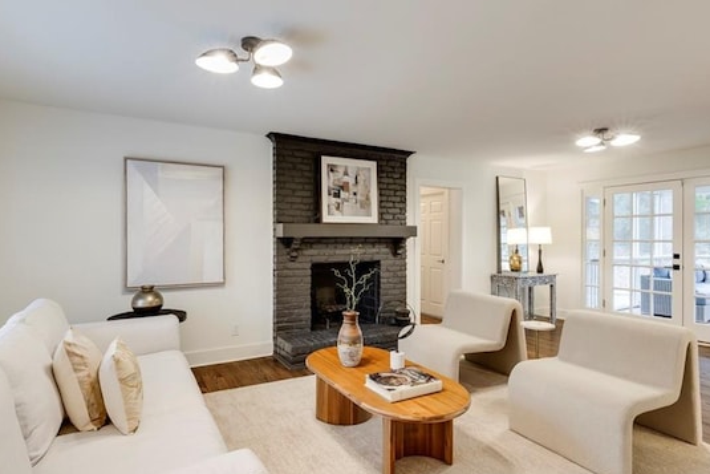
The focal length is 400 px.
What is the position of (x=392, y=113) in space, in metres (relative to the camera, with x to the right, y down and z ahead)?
(0.30, -1.04, 3.38)

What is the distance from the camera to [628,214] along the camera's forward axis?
5304mm

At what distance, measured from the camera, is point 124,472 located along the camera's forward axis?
131 centimetres

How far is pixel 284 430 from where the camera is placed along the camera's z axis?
7.99 ft

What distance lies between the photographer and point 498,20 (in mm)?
1938

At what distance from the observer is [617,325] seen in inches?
96.0

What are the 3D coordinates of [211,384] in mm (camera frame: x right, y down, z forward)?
(-1183, 1211, 3197)

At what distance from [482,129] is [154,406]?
3529mm

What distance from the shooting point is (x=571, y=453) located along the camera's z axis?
2160 mm

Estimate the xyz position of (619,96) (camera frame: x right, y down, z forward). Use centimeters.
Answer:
(191, -102, 300)

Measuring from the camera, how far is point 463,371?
354cm

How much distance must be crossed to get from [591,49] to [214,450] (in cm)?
270

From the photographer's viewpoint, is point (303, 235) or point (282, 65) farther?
point (303, 235)

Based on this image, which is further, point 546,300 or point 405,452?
point 546,300

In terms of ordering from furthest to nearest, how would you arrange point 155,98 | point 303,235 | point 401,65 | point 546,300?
point 546,300, point 303,235, point 155,98, point 401,65

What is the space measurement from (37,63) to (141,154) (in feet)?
3.79

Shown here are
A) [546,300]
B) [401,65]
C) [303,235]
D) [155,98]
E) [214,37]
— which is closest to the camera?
[214,37]

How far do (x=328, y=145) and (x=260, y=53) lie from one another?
89.3 inches

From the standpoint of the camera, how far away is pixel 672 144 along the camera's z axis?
457 centimetres

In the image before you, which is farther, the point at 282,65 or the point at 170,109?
the point at 170,109

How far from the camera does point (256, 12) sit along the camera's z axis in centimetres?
182

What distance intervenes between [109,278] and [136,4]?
2.35m

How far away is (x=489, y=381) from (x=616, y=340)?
45.1 inches
